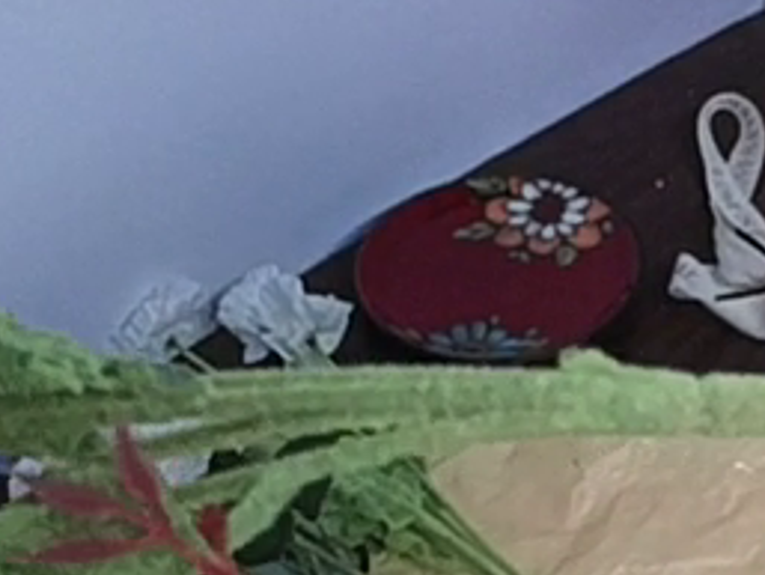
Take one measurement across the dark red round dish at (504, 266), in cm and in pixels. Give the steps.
Real size ≈ 15.3 cm
Edge pixels: (358, 269), (638, 269)
Size in pixels = 638 - 358 = 280 px
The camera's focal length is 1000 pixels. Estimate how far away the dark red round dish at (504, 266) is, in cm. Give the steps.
Distance from the camera = focal length · real size / size in pixels = 1000 · 15.3 / 280 = 54.6 cm
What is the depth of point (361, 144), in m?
0.57
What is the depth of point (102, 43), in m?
0.42
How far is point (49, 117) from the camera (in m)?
0.42
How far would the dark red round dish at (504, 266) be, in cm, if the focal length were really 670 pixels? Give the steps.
Distance from the camera = focal length · real size / size in pixels = 670 · 15.3 / 280 = 36.6 cm
